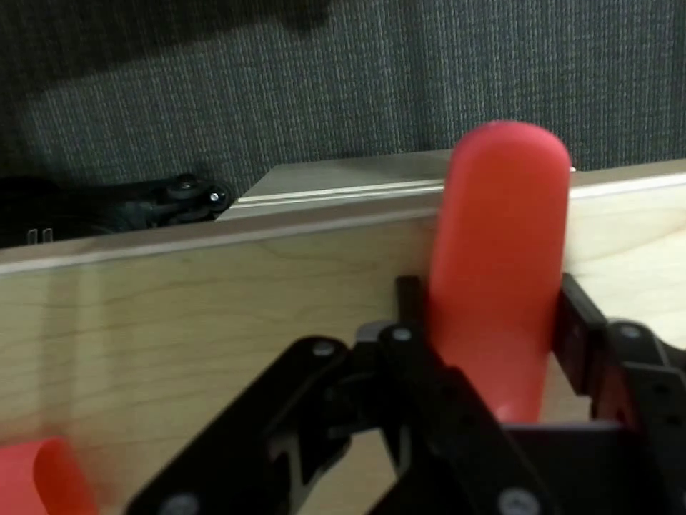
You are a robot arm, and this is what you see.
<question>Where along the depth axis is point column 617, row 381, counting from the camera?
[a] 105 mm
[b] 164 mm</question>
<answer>[a] 105 mm</answer>
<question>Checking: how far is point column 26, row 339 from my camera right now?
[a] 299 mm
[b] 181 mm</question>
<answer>[b] 181 mm</answer>
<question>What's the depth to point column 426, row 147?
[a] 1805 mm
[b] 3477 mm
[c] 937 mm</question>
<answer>[c] 937 mm</answer>
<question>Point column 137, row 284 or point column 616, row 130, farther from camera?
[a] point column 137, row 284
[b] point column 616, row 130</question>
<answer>[b] point column 616, row 130</answer>
